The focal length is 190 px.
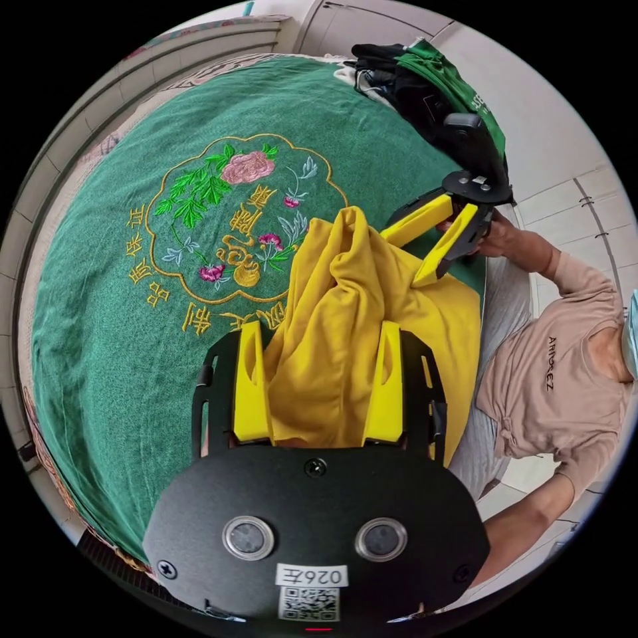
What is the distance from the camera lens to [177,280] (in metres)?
0.14

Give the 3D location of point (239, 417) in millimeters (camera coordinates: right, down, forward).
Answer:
(-33, 38, 67)

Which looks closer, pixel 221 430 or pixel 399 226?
pixel 221 430

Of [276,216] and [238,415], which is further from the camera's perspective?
[276,216]

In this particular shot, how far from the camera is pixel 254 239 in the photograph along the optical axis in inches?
6.20

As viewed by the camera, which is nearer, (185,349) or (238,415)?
(238,415)

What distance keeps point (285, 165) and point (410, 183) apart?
18.1 centimetres

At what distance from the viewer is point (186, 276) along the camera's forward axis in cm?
14.0

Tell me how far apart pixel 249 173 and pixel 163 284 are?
0.491ft

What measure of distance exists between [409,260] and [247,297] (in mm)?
145

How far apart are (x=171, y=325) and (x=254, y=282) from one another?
0.09m

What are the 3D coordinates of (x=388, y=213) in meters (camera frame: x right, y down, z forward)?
(0.082, -0.136, 0.196)

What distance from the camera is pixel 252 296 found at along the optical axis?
154 mm

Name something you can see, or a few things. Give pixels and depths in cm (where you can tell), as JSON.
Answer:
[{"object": "embroidered flower emblem", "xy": [226, 212], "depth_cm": 15.2}, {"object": "person", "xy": [565, 372]}, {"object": "green blanket", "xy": [106, 319]}, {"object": "yellow hoodie", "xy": [345, 312]}]

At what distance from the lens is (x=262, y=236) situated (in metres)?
0.16

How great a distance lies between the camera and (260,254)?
0.519 feet

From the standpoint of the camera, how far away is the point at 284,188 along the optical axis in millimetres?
167

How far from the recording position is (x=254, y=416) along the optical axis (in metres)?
0.07
